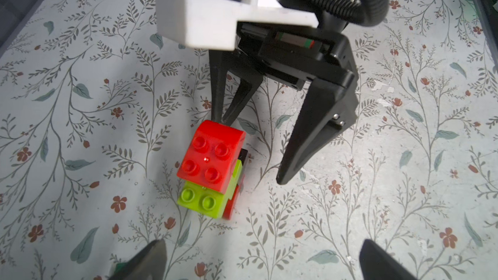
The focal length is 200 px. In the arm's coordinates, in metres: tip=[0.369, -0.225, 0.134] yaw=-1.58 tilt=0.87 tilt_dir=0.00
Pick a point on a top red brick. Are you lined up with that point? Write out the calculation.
Top red brick: at (212, 155)
Where the gripper would land, going straight down: (261, 237)
Offset right in the image ≈ -0.033 m
Offset up in the image ≈ 0.051 m
Image right, in the arm's axes = (cos(yaw), sin(yaw)) = (cos(-1.58), sin(-1.58)) = (-0.009, -1.000)
Image up, in the arm's axes = (-sin(yaw), cos(yaw)) = (1.000, -0.009)
Move = offset right × image right + offset up × image up = -0.033 × (-0.009, -1.000) + 0.051 × (1.000, -0.009) = (0.051, 0.033) m
Target = tip + move = (0.369, -0.225) + (0.051, 0.033) = (0.420, -0.192) m
Length of the move = √(0.051² + 0.033²) = 0.061 m
Lined up (within 0.02 m)? 0.061 ≥ 0.02, so no
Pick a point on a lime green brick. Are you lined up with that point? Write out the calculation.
Lime green brick: at (203, 200)
Where the gripper would land, going straight down: (261, 237)
Offset right in the image ≈ -0.039 m
Offset up in the image ≈ 0.024 m
Image right, in the arm's axes = (cos(yaw), sin(yaw)) = (cos(-1.58), sin(-1.58)) = (-0.009, -1.000)
Image up, in the arm's axes = (-sin(yaw), cos(yaw)) = (1.000, -0.009)
Move = offset right × image right + offset up × image up = -0.039 × (-0.009, -1.000) + 0.024 × (1.000, -0.009) = (0.024, 0.039) m
Target = tip + move = (0.369, -0.225) + (0.024, 0.039) = (0.393, -0.186) m
Length of the move = √(0.024² + 0.039²) = 0.046 m
Lined up (within 0.02 m)? 0.046 ≥ 0.02, so no
